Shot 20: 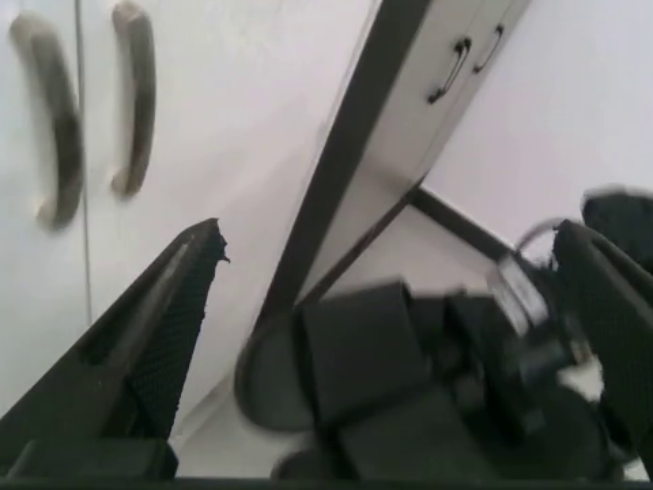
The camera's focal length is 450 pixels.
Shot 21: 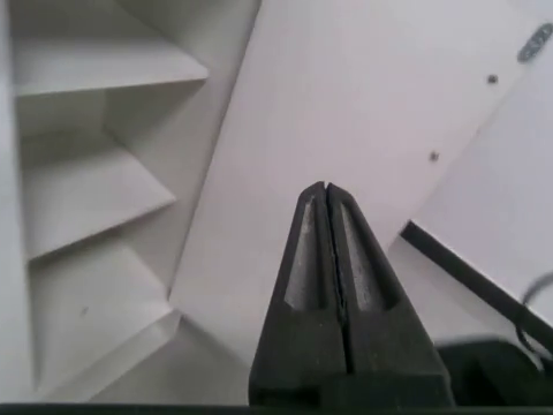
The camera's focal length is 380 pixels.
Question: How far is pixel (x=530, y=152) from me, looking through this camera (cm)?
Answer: Close to 83.3 cm.

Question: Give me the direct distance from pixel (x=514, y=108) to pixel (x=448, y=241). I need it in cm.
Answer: It's about 36.5 cm.

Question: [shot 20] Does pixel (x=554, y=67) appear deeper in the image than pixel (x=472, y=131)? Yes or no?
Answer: no

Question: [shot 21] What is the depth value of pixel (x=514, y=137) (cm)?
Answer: Roughly 84.1 cm.

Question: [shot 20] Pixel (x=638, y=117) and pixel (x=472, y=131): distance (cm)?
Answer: Roughly 32.5 cm.

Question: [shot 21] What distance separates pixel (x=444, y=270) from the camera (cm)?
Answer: Its depth is about 102.4 cm.

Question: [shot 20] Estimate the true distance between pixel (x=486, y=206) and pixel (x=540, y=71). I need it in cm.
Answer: Roughly 32.8 cm in a straight line.

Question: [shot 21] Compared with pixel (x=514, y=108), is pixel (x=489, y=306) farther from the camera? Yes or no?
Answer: yes

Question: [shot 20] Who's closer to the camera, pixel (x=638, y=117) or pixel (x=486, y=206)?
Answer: Should be pixel (x=638, y=117).

